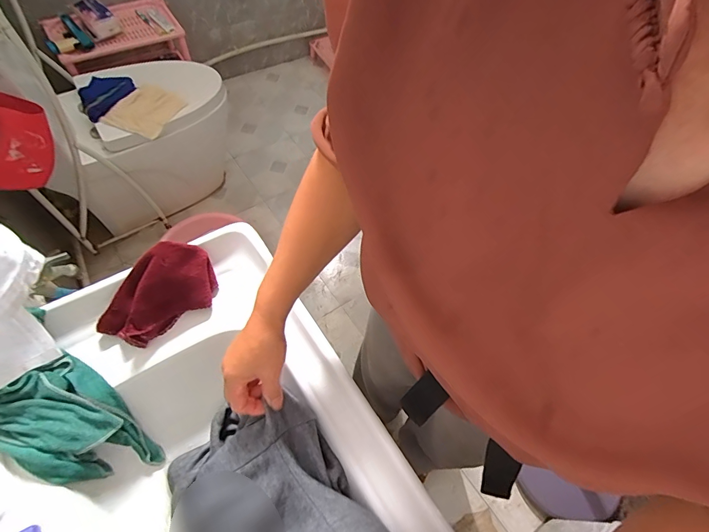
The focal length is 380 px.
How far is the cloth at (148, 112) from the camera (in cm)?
127.4
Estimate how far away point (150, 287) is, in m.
0.498
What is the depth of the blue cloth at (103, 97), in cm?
127.6
